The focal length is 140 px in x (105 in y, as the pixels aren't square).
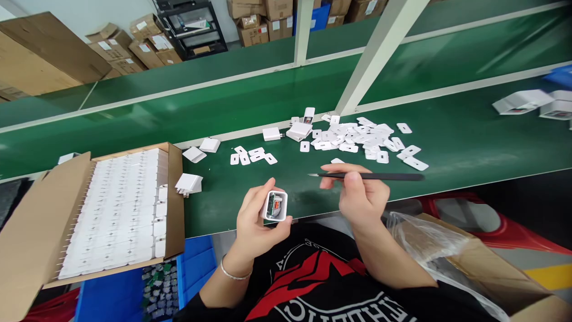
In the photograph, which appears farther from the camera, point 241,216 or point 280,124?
point 280,124

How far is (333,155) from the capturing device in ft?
1.445

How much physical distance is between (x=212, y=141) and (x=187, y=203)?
0.846 feet

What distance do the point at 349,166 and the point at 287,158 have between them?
0.239 meters

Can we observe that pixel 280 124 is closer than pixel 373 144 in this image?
No

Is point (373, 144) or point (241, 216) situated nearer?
point (241, 216)

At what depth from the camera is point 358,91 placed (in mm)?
419

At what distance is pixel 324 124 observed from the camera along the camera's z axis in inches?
19.51

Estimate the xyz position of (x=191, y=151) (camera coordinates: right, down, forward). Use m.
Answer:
(-0.297, -0.040, 0.413)

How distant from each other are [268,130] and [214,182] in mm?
269

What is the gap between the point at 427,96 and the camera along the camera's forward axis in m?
0.544

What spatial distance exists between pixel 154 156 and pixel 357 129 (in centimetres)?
62.2

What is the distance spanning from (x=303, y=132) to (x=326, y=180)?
0.780ft

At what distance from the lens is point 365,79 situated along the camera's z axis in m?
0.380

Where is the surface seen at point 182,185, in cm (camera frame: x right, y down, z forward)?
(-26.9, 8.4, 33.4)

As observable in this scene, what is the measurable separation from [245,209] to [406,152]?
0.462 m

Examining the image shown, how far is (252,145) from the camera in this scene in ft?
1.495

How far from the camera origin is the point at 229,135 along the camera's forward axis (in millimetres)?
475

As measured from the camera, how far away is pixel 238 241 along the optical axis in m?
0.207

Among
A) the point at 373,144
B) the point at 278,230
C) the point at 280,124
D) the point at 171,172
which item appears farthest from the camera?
the point at 280,124

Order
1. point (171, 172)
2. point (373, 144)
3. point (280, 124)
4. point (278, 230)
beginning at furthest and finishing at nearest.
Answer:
1. point (280, 124)
2. point (373, 144)
3. point (171, 172)
4. point (278, 230)

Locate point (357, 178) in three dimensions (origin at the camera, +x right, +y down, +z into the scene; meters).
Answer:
(0.086, 0.029, 0.195)

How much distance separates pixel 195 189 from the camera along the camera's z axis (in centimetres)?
34.6
